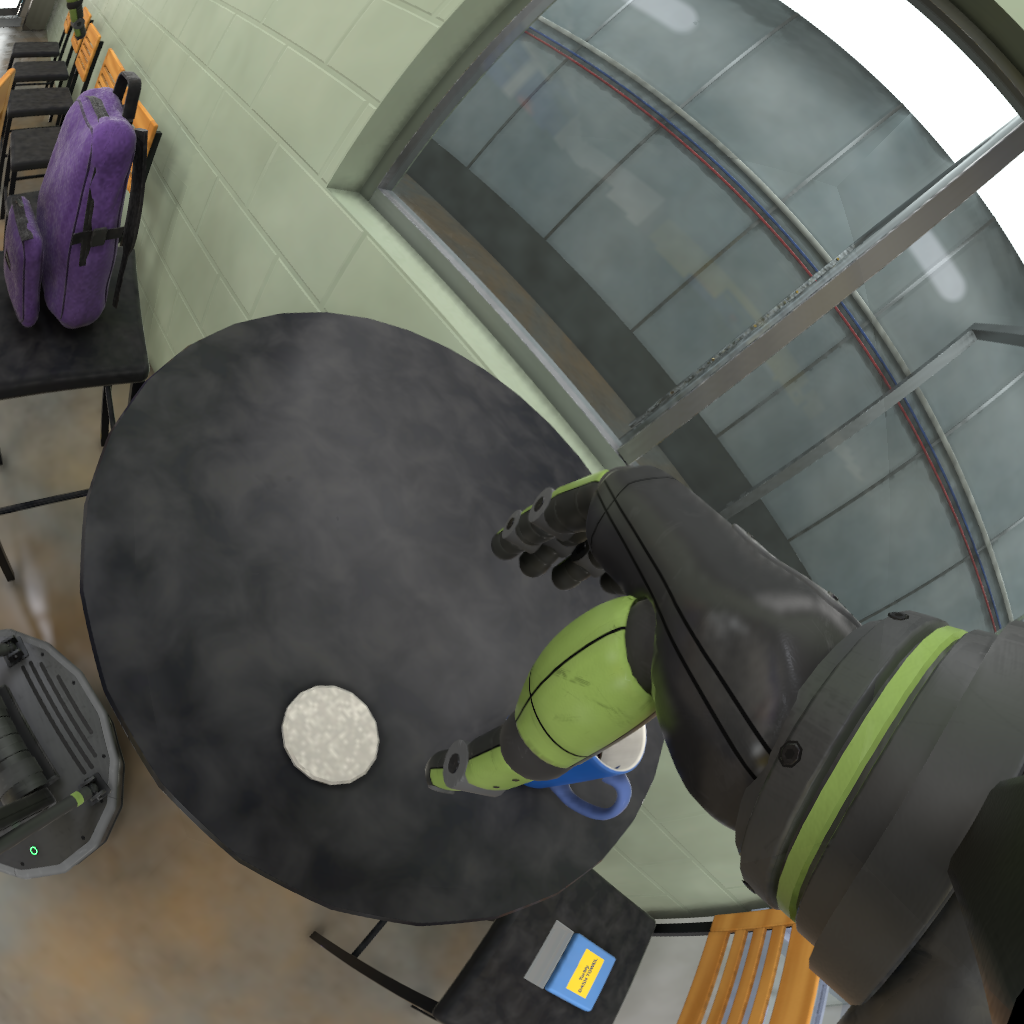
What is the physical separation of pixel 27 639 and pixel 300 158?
117.8 cm

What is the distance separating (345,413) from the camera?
1.495 feet

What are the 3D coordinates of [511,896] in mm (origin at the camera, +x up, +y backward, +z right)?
(-298, -290, 0)

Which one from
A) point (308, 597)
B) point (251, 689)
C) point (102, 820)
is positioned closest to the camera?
point (251, 689)

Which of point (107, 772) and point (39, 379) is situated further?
point (107, 772)

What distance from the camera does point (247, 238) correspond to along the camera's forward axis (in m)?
0.92

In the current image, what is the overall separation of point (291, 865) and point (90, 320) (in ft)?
2.87

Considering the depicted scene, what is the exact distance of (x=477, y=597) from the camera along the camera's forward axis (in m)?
0.44

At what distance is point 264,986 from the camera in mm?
656

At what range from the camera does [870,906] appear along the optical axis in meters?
0.03

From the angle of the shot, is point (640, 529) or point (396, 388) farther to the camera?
point (396, 388)

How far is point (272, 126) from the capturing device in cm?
76.7

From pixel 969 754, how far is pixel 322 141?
1.15m

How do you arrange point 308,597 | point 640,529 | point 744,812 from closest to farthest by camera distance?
point 744,812 < point 640,529 < point 308,597

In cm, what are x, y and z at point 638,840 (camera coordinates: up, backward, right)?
(-89.3, -106.6, 34.4)

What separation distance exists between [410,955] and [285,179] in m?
2.02

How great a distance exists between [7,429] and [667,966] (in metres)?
2.59

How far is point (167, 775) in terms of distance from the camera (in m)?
0.20

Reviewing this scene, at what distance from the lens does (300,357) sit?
0.45m

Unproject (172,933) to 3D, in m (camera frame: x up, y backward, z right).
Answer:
(-0.998, -0.612, -0.803)

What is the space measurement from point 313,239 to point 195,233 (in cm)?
58.1

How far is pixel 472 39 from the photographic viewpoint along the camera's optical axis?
0.60m

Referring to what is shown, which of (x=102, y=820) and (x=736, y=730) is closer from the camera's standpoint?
(x=736, y=730)
